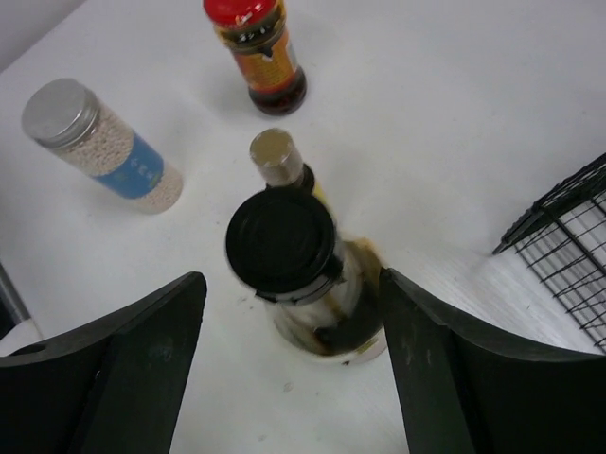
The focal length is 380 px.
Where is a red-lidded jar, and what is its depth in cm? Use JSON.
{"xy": [249, 26], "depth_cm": 30.2}
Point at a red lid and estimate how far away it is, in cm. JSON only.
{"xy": [228, 13], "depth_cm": 29.7}
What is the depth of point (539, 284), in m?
0.308
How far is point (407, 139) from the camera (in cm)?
37.8
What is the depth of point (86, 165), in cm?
31.1
